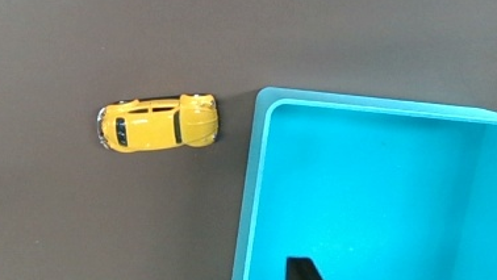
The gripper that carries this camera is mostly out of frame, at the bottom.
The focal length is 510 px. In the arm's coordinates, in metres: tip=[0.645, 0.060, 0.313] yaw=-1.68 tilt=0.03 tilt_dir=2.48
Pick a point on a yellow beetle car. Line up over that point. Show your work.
Yellow beetle car: at (158, 122)
Spot straight below the gripper: (164, 100)
Offset right in the picture ≈ -0.005 m
Offset up in the picture ≈ -0.017 m
Picture right, in the arm's axes = (cos(yaw), sin(yaw)) = (cos(-1.68), sin(-1.68)) = (-0.109, -0.994)
Picture up, in the arm's axes = (-sin(yaw), cos(yaw)) = (0.994, -0.109)
Move = offset right × picture right + offset up × picture up = -0.005 × (-0.109, -0.994) + (-0.017) × (0.994, -0.109) = (-0.016, 0.007) m
Target = tip + move = (0.645, 0.060) + (-0.016, 0.007) = (0.629, 0.067) m
Distance to move = √((-0.016)² + 0.007²) = 0.017 m
Lined up already (within 0.02 m)? 0.017 < 0.02, so yes
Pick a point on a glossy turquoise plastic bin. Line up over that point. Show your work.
Glossy turquoise plastic bin: at (426, 208)
Spot straight below the gripper: (164, 100)
Offset right in the picture ≈ 0.253 m
Offset up in the picture ≈ -0.112 m
Picture right, in the arm's axes = (cos(yaw), sin(yaw)) = (cos(-1.68), sin(-1.68)) = (-0.109, -0.994)
Picture up, in the arm's axes = (-sin(yaw), cos(yaw)) = (0.994, -0.109)
Move = offset right × picture right + offset up × picture up = 0.253 × (-0.109, -0.994) + (-0.112) × (0.994, -0.109) = (-0.139, -0.239) m
Target = tip + move = (0.645, 0.060) + (-0.139, -0.239) = (0.506, -0.179) m
Distance to move = √((-0.139)² + (-0.239)²) = 0.276 m
Lined up already (within 0.02 m)? 0.276 ≥ 0.02, so no
